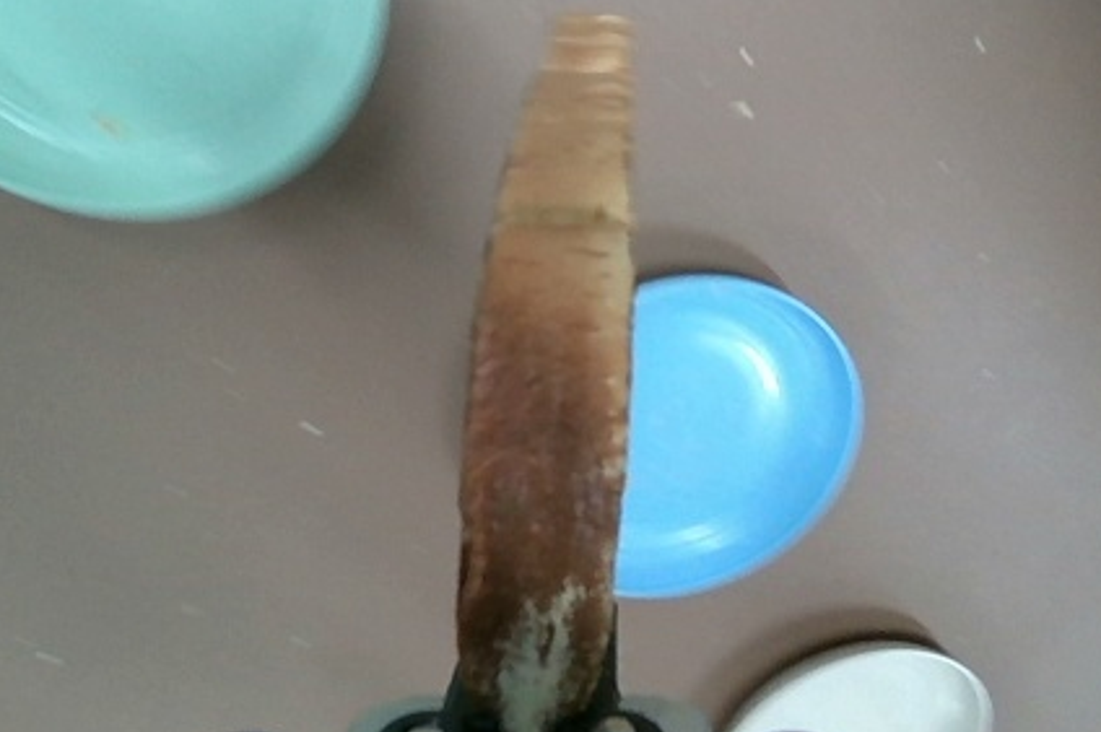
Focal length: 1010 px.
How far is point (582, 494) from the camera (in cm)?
11.0
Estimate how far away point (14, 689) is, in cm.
53.0
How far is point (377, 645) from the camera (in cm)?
57.2
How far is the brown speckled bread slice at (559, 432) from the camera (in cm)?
11.2
